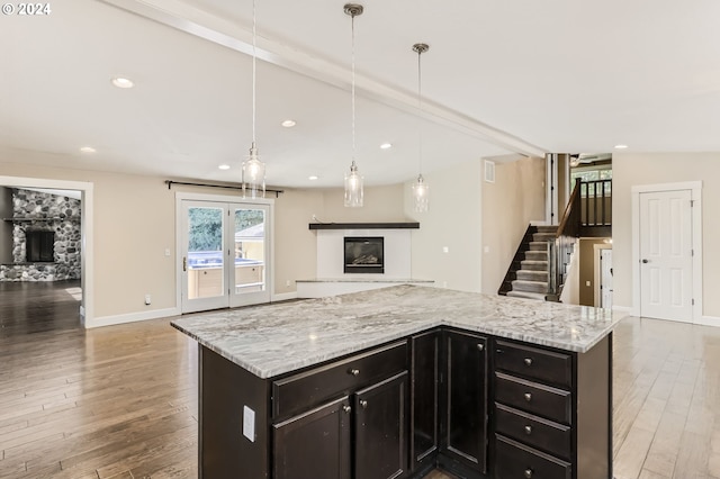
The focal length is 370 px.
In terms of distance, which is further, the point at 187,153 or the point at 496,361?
the point at 187,153

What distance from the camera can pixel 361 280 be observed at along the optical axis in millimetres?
7887

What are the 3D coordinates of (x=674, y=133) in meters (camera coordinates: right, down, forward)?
(3.91, -1.32, 4.62)

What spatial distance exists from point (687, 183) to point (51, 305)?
38.4 feet

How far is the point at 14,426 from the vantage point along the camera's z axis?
275cm

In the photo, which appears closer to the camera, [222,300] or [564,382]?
[564,382]

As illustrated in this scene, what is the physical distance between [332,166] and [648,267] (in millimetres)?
5563

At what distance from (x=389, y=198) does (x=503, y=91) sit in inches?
186

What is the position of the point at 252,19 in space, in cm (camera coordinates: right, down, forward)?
(-70, -143, 242)

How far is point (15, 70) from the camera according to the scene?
2711mm

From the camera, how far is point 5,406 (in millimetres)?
3064

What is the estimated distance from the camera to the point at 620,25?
2336 mm

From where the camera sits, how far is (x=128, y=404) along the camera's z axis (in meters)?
3.10

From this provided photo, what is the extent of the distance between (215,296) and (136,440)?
4.60m

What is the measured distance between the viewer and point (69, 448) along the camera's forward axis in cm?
247

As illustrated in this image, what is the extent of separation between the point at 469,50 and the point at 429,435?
262 cm

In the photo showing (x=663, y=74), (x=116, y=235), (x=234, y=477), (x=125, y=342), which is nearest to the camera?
(x=234, y=477)

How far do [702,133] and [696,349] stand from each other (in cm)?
263

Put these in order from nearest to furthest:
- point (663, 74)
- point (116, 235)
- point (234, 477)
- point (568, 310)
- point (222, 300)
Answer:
point (234, 477), point (568, 310), point (663, 74), point (116, 235), point (222, 300)

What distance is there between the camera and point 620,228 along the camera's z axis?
6574 mm

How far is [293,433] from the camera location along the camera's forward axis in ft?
4.88

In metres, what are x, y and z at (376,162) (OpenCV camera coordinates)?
(0.28, -1.30, 6.26)

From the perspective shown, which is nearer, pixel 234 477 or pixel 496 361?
pixel 234 477
